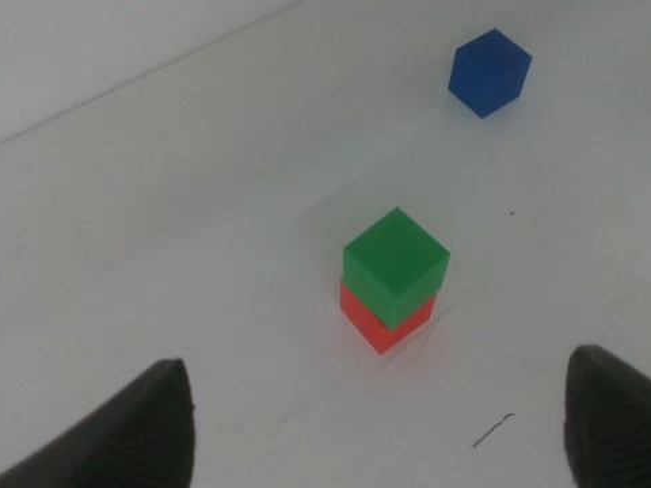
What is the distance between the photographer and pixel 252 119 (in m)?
0.618

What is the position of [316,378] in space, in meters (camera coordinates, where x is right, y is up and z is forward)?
(-0.007, -0.102, 0.465)

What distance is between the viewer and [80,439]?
89 mm

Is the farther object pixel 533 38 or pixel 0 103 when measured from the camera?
pixel 533 38

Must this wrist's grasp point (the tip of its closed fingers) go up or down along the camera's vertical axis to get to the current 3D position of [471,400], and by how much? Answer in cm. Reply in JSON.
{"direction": "down", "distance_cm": 8.7}

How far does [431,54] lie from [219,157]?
0.836 ft

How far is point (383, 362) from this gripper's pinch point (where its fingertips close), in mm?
357

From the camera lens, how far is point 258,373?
472mm

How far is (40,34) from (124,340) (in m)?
0.262

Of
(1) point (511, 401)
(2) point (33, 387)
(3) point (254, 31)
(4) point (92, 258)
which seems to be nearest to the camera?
(1) point (511, 401)

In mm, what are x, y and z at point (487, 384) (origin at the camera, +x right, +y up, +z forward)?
(121, -105, 453)

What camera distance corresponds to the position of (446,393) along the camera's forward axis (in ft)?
1.481

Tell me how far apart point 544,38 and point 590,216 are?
0.239 metres

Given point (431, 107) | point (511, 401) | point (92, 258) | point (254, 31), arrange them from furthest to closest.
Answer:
1. point (254, 31)
2. point (431, 107)
3. point (92, 258)
4. point (511, 401)

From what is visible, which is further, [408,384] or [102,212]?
[102,212]

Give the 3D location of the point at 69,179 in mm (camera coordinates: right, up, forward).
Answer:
(-235, 59, 588)

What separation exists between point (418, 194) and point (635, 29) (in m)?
0.335

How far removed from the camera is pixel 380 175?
1.868 ft

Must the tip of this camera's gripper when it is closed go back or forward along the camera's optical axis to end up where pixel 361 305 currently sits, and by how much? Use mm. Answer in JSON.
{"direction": "forward", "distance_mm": 319}

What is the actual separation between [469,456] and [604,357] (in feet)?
1.141

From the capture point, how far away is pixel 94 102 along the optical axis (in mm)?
640

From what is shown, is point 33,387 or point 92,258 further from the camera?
point 92,258

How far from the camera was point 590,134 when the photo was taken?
578mm

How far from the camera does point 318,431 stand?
17.48 inches

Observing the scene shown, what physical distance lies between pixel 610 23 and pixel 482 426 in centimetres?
48.4

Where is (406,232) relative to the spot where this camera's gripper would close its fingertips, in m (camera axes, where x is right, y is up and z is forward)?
(0.039, 0.037, 0.273)

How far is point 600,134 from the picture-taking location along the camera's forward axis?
57.7 cm
